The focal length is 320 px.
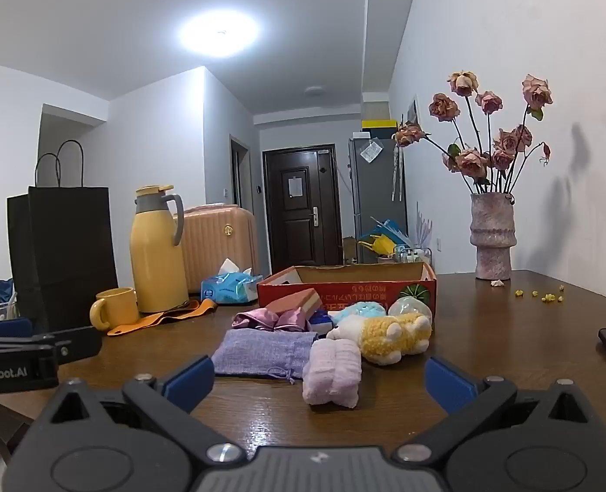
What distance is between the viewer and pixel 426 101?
78.97 inches

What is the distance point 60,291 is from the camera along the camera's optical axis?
1.700 ft

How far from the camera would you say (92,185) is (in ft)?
10.477

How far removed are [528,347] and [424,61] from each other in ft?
7.002

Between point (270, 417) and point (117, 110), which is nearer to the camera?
point (270, 417)

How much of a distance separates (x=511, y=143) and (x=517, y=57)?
0.439m

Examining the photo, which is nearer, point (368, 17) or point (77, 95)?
point (368, 17)

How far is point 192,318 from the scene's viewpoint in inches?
25.82

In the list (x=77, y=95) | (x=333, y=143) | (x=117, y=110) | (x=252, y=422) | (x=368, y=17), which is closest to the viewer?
(x=252, y=422)

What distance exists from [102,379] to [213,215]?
56.4 centimetres

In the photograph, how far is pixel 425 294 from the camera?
0.515 meters

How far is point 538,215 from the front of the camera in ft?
2.646

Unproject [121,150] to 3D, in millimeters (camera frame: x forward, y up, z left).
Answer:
(3119, 1119, 2028)

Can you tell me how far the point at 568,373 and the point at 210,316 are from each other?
2.121 ft

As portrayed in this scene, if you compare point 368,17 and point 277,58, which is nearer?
point 368,17

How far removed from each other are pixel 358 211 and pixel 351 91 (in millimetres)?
1913

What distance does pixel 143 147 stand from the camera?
10.106ft

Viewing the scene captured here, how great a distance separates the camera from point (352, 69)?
338.9cm

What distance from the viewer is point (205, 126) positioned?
3073 mm

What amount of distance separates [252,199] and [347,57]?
93.78 inches

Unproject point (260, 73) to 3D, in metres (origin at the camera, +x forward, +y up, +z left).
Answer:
(3.382, 2.027, 0.506)

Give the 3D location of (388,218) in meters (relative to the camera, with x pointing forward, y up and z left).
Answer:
(3.280, 0.294, -0.881)

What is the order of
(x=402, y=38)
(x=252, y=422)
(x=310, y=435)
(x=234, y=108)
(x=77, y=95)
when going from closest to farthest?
(x=310, y=435), (x=252, y=422), (x=402, y=38), (x=77, y=95), (x=234, y=108)
